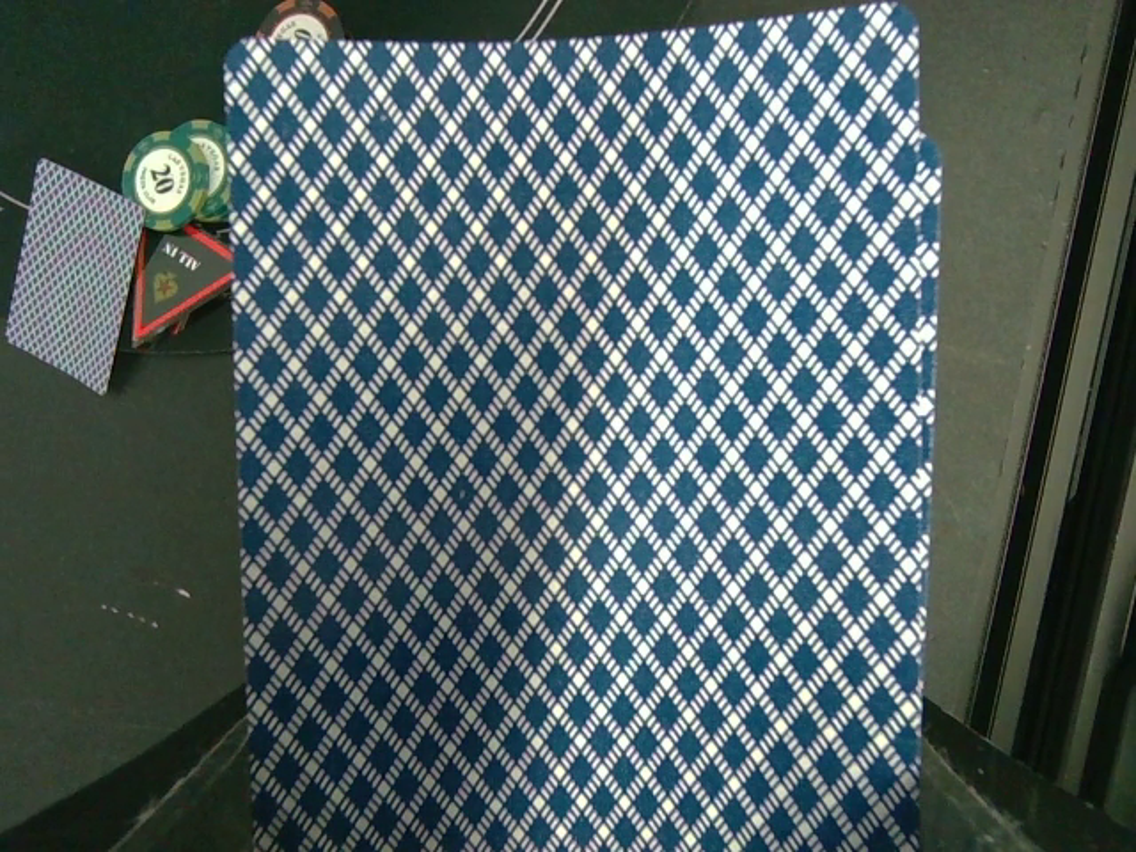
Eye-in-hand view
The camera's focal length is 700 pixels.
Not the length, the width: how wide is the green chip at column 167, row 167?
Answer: 3.5 cm
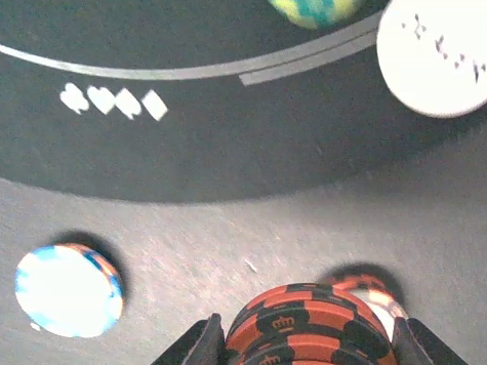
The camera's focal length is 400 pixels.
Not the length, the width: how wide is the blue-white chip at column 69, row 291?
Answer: 4.4 cm
